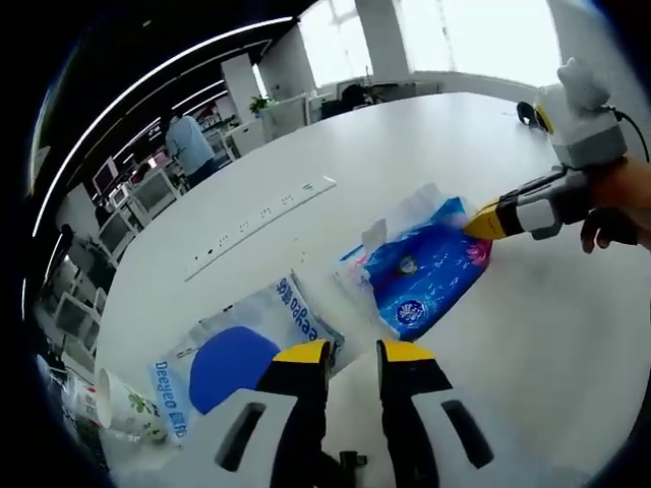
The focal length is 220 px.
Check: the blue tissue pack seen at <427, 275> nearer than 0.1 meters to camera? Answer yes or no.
no
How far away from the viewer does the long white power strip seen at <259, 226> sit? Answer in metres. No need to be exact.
~0.31 meters
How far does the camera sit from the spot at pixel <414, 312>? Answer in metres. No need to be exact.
~0.15 meters
